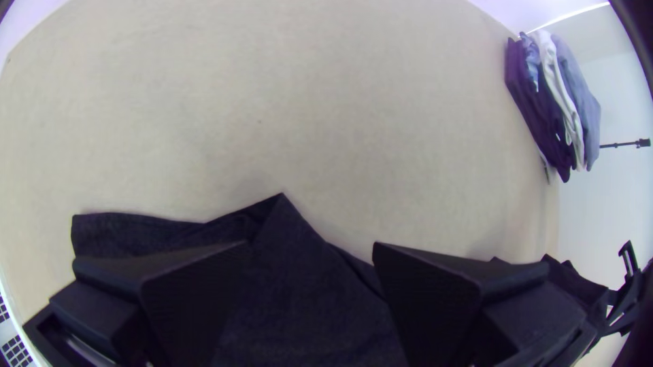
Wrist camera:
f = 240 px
(1) How far back from the lens is point (x=333, y=359)?
Solution: ~7.0 inches.
(2) Is the dark cloth located at (x=279, y=293) out past 10 inches from the camera?
Solution: No.
(3) camera distance: point (x=201, y=348) less than point (x=471, y=174)?
Solution: Yes.
(4) How far from the camera would you say point (x=280, y=223) is?
Solution: ~6.6 inches.
